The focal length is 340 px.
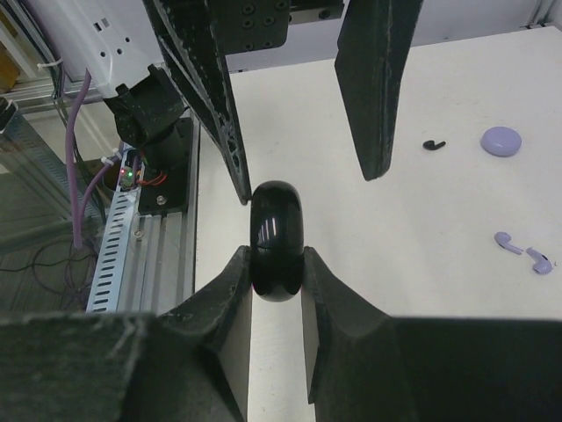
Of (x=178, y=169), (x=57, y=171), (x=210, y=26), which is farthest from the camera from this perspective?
(x=57, y=171)

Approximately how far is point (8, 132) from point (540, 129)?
91.9cm

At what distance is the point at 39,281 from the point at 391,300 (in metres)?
1.17

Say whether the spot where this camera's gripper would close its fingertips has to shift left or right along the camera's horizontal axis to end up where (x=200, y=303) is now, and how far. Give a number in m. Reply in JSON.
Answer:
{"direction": "left", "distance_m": 0.019}

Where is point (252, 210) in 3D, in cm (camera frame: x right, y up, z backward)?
(-1.2, 0.1, -13.4)

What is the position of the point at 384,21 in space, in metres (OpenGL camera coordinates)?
(0.037, 0.070, -0.124)

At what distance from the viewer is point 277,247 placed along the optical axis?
0.394 ft

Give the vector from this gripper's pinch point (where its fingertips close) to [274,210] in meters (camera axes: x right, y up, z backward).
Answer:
(-0.001, 0.019, 0.024)

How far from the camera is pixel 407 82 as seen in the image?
60.1 cm

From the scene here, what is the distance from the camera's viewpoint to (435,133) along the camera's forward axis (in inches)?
20.45

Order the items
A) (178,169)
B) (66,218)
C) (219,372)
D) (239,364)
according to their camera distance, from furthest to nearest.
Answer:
(66,218) → (178,169) → (239,364) → (219,372)

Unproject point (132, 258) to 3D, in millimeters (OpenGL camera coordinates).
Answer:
(-193, -58, -437)

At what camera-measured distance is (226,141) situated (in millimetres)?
130

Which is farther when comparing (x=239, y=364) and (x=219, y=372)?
(x=239, y=364)

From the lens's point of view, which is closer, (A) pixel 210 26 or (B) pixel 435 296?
(A) pixel 210 26

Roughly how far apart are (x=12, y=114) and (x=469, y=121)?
0.82 metres

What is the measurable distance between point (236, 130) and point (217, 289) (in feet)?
0.20

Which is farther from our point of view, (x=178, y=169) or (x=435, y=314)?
(x=178, y=169)

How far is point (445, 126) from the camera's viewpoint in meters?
0.53

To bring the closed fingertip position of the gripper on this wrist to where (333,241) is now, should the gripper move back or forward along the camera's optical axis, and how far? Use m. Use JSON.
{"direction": "forward", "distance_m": 0.274}

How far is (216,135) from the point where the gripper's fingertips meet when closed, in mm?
59

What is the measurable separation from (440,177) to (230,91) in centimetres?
41.7

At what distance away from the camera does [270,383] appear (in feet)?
1.09

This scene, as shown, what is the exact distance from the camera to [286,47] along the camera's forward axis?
72.4 cm

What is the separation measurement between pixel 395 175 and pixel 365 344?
1.520ft

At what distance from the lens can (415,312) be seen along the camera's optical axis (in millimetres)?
362

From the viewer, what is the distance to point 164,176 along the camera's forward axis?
1.654ft
